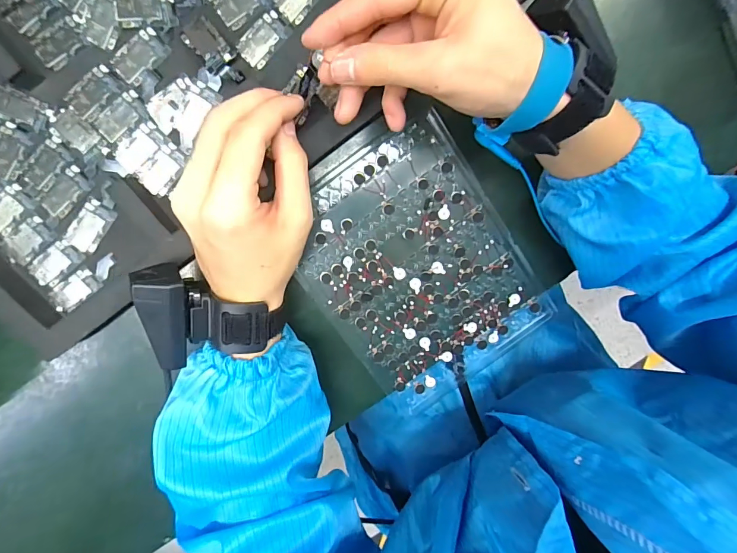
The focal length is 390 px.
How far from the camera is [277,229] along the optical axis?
0.758ft

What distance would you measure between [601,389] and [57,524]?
19.82 inches

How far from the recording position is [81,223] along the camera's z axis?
0.949 feet

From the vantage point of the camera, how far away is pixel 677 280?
0.290m

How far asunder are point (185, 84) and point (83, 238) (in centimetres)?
13.9

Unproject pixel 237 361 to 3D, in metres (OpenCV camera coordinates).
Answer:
(-0.089, 0.058, 0.262)

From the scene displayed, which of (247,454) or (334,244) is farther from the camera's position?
(334,244)

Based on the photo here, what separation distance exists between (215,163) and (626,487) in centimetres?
27.7

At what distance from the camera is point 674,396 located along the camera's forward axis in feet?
0.897

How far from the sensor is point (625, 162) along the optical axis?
0.811 ft

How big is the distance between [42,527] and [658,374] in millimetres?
564

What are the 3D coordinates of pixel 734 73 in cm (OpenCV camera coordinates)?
(31.4, -17.4, 33.2)

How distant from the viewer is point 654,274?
296 millimetres

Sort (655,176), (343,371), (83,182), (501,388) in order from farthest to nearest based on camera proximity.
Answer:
(501,388)
(343,371)
(83,182)
(655,176)

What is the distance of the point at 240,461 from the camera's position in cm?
28.0

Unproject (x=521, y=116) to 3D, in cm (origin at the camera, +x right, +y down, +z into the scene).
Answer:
(9.5, -9.9, 24.0)

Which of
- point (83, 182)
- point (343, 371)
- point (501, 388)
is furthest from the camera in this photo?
point (501, 388)

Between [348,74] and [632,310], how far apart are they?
321 mm

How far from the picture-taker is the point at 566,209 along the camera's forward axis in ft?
0.927

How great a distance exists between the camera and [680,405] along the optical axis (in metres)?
0.265

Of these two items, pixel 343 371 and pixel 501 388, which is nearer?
pixel 343 371

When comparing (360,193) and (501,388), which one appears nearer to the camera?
(360,193)

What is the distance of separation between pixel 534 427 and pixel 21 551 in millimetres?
479
